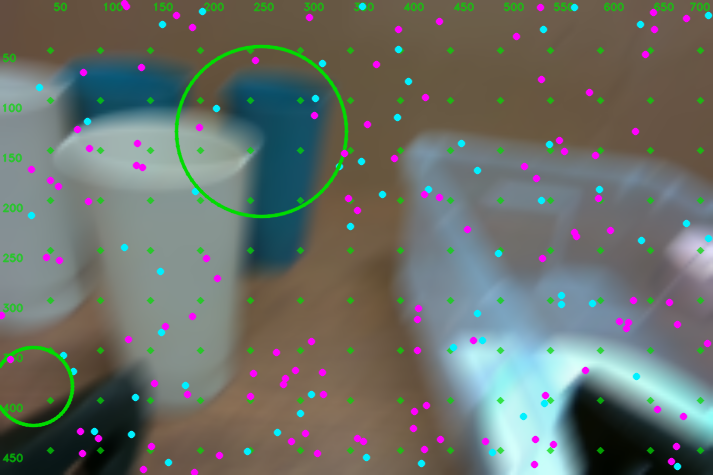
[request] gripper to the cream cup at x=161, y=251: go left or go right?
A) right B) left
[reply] B
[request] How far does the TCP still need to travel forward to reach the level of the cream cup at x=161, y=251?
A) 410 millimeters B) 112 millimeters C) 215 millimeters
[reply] B
